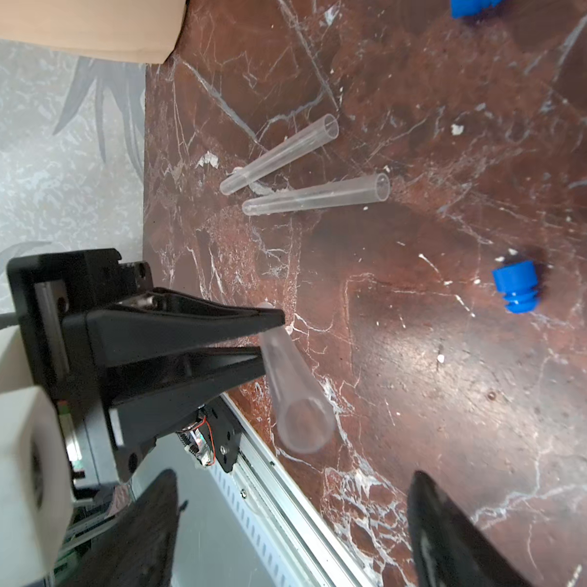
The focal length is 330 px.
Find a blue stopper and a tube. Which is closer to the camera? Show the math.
Blue stopper: at (514, 278), depth ≈ 14.5 cm
Tube: at (322, 131), depth ≈ 22.8 cm
Comparison: 14.5 < 22.8
Answer: blue stopper
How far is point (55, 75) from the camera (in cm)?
47.0
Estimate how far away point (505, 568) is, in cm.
6.3
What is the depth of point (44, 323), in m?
0.130
